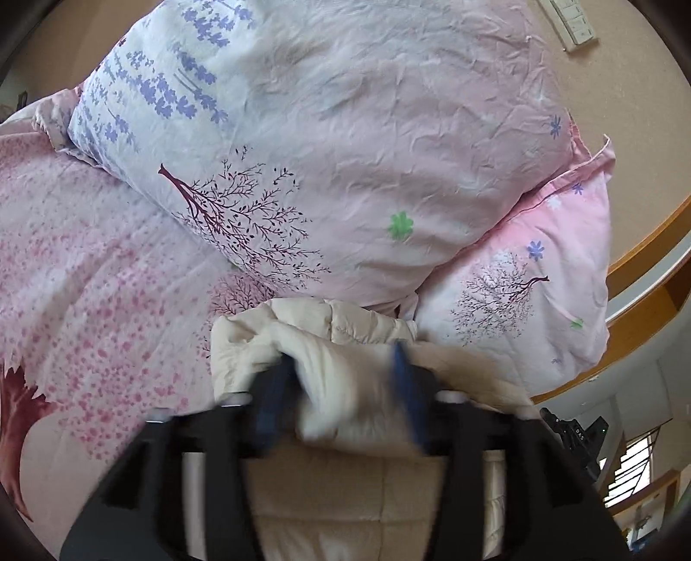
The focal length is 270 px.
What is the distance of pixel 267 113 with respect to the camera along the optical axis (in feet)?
0.420

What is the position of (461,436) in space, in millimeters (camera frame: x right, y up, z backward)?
(35, -45, -63)

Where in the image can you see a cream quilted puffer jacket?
(328, 340)

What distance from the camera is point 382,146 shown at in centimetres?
15.4

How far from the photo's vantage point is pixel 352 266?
19.5 centimetres

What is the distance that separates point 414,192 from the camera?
18.0cm

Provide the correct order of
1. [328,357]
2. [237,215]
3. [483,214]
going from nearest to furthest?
[328,357] → [237,215] → [483,214]

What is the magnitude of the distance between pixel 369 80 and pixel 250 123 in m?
0.077

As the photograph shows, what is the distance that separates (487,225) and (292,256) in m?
0.200

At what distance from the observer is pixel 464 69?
12.4 centimetres

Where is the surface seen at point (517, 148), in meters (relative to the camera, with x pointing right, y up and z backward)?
(0.149, 0.115, -0.170)

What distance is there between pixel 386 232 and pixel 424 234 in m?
0.038

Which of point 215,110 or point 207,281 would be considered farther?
point 207,281

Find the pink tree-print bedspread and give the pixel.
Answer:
[87, 281]

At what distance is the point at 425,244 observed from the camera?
21.4 centimetres

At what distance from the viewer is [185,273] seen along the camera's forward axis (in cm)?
17.0

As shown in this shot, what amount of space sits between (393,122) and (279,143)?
0.239 feet

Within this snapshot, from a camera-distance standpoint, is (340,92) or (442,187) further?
(442,187)

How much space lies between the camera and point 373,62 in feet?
0.394
